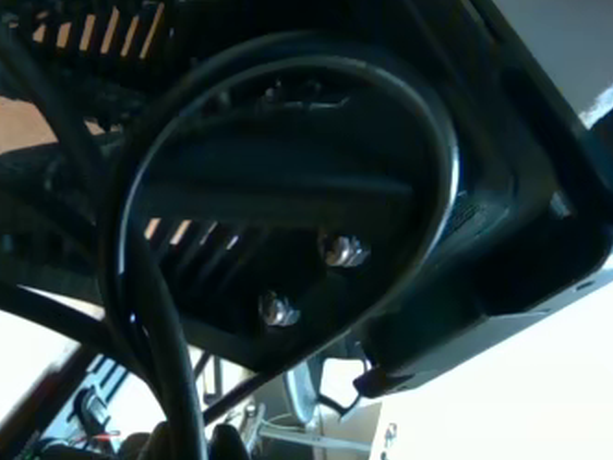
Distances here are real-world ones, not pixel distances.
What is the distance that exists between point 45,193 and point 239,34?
0.062 meters

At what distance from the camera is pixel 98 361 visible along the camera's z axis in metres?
0.543

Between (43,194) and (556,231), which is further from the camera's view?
(556,231)

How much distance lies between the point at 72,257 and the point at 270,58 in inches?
1.64

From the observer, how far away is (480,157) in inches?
3.48

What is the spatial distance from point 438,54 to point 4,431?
484 mm

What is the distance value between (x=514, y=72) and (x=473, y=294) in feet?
0.124

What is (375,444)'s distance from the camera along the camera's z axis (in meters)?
3.143

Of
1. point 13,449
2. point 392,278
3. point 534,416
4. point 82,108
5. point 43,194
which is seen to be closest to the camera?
point 43,194

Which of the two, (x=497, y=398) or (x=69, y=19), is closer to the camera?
(x=69, y=19)

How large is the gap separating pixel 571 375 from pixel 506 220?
3215mm

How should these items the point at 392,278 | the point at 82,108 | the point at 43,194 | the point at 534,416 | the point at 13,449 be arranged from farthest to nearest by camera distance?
1. the point at 534,416
2. the point at 13,449
3. the point at 82,108
4. the point at 392,278
5. the point at 43,194

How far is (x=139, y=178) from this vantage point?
7.6 cm

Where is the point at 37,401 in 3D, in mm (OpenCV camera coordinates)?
(-235, 151, 492)

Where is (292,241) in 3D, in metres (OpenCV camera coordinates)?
(-0.003, 0.002, 0.103)

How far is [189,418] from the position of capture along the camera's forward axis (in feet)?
0.259

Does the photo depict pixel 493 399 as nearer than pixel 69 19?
No

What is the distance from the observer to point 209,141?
82 millimetres

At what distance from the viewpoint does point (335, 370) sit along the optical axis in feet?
9.541

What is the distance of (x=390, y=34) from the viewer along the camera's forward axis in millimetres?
105

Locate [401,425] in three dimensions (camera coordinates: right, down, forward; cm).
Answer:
(48.1, 102.1, 321.6)

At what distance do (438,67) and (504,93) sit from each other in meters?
0.012

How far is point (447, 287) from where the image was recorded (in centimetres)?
11.3
